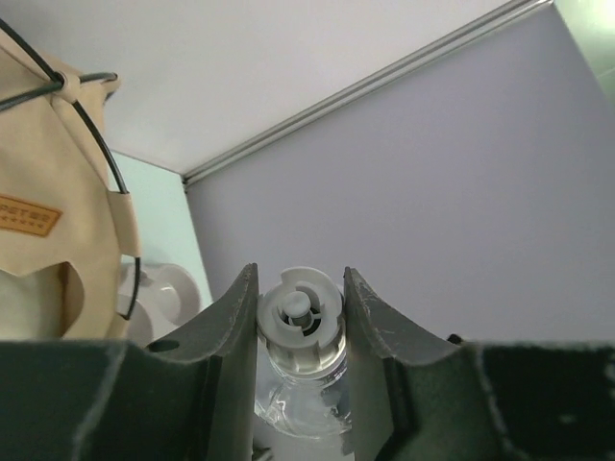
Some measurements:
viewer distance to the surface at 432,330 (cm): 79.6
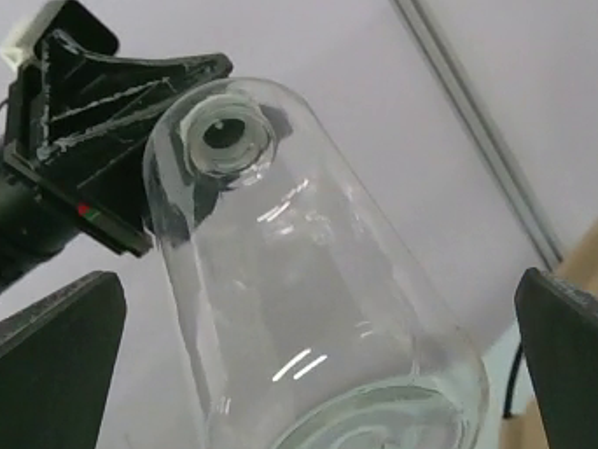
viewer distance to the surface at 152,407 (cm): 80.2
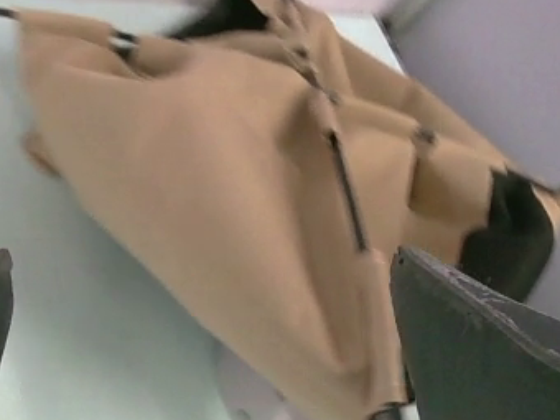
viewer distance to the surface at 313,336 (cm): 33.0
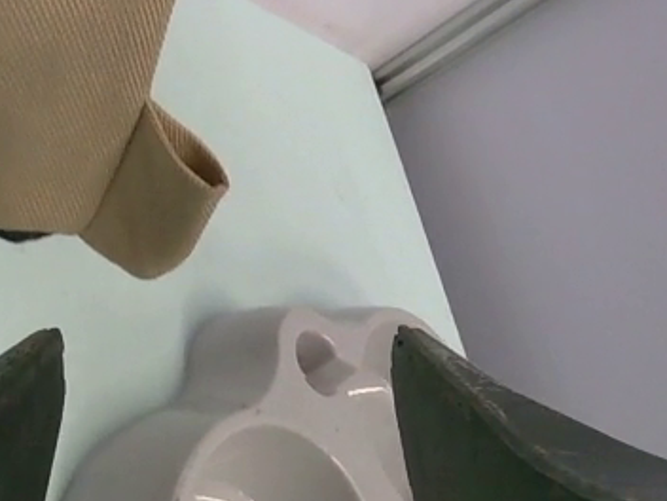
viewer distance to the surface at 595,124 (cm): 65.5
